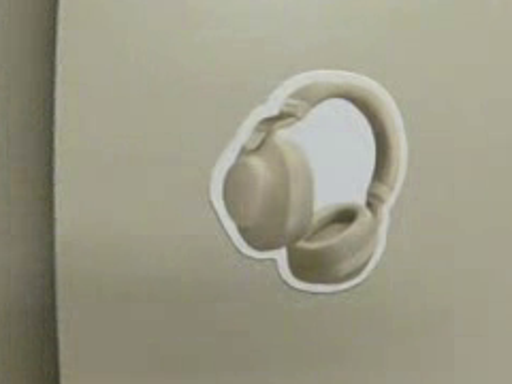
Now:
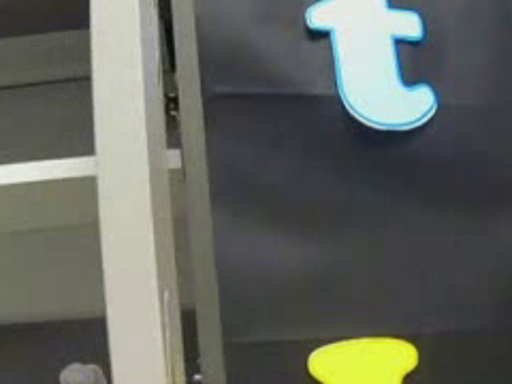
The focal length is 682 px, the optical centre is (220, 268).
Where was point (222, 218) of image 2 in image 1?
hidden
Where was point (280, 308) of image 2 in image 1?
hidden
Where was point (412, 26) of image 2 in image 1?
out of view
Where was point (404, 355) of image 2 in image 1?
out of view
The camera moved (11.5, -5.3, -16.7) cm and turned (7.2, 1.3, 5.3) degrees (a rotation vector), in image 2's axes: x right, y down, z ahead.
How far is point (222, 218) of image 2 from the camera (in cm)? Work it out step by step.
In image 1: hidden, so can't triangulate
Depth ≈ 91.2 cm
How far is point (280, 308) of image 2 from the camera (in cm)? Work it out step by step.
In image 1: hidden, so can't triangulate
Depth ≈ 91.7 cm
